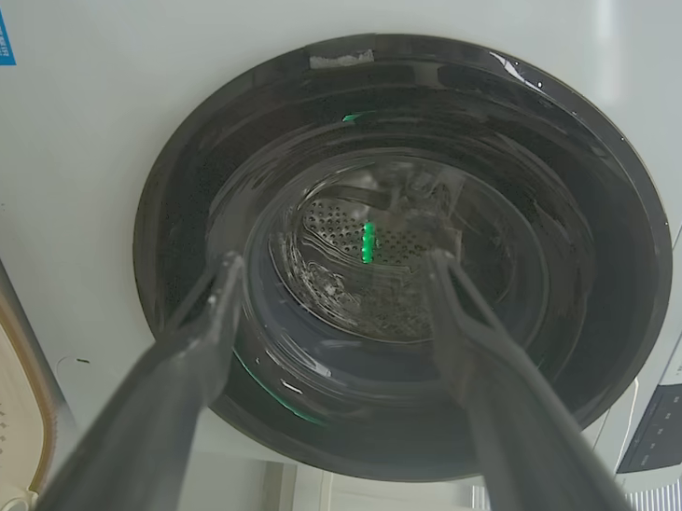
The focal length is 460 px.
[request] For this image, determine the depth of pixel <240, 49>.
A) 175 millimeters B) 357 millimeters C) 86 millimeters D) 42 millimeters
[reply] B
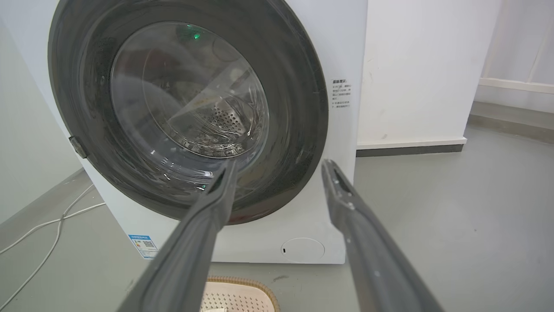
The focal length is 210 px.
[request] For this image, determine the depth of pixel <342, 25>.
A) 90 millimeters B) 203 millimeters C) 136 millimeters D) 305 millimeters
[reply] D
